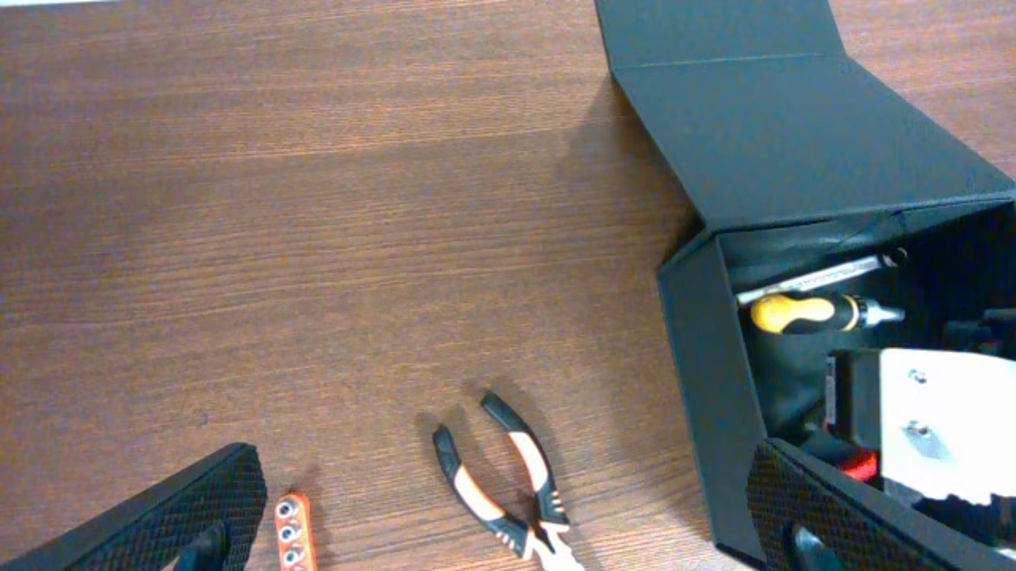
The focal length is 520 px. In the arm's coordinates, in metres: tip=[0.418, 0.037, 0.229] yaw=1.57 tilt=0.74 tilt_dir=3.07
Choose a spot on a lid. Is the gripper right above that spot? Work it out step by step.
Lid: at (796, 143)
Spot straight below the gripper: (484, 443)
Error right in the image ≈ 0.203 m
Error up in the image ≈ 0.193 m
Image right, in the arm's axes = (cos(yaw), sin(yaw)) = (cos(1.57), sin(1.57)) = (0.001, 1.000)
Image up, in the arm's axes = (-sin(yaw), cos(yaw)) = (-1.000, 0.001)
Move = error right × image right + error up × image up = 0.203 × (0.001, 1.000) + 0.193 × (-1.000, 0.001) = (-0.193, 0.203) m
Target = tip + move = (0.418, 0.037) + (-0.193, 0.203) = (0.225, 0.240) m
Distance to move = √((-0.193)² + 0.203²) = 0.280 m
Lined up (within 0.02 m)? 0.280 ≥ 0.02, so no
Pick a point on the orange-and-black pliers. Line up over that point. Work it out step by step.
Orange-and-black pliers: at (531, 540)
Spot straight below the gripper: (484, 443)
Error right in the image ≈ 0.028 m
Error up in the image ≈ -0.053 m
Image right, in the arm's axes = (cos(yaw), sin(yaw)) = (cos(1.57), sin(1.57)) = (0.001, 1.000)
Image up, in the arm's axes = (-sin(yaw), cos(yaw)) = (-1.000, 0.001)
Move = error right × image right + error up × image up = 0.028 × (0.001, 1.000) + (-0.053) × (-1.000, 0.001) = (0.053, 0.028) m
Target = tip + move = (0.418, 0.037) + (0.053, 0.028) = (0.471, 0.065) m
Distance to move = √(0.053² + 0.028²) = 0.060 m
Lined up to begin with (within 0.02 m)? 0.060 ≥ 0.02, so no
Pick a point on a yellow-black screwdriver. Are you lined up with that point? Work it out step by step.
Yellow-black screwdriver: at (791, 314)
Spot straight below the gripper: (484, 443)
Error right in the image ≈ 0.195 m
Error up in the image ≈ 0.080 m
Image right, in the arm's axes = (cos(yaw), sin(yaw)) = (cos(1.57), sin(1.57)) = (0.001, 1.000)
Image up, in the arm's axes = (-sin(yaw), cos(yaw)) = (-1.000, 0.001)
Move = error right × image right + error up × image up = 0.195 × (0.001, 1.000) + 0.080 × (-1.000, 0.001) = (-0.080, 0.195) m
Target = tip + move = (0.418, 0.037) + (-0.080, 0.195) = (0.338, 0.232) m
Distance to move = √((-0.080)² + 0.195²) = 0.211 m
Lined up (within 0.02 m)? 0.211 ≥ 0.02, so no
